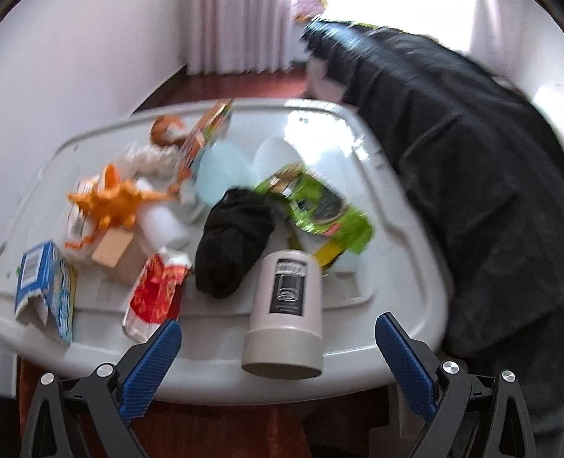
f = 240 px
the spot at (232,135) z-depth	0.339 m
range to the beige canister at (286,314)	0.129 m
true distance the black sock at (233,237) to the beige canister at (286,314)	0.067 m
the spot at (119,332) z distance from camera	0.157 m
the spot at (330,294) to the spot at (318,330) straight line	0.069 m
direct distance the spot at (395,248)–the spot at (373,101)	0.326 m
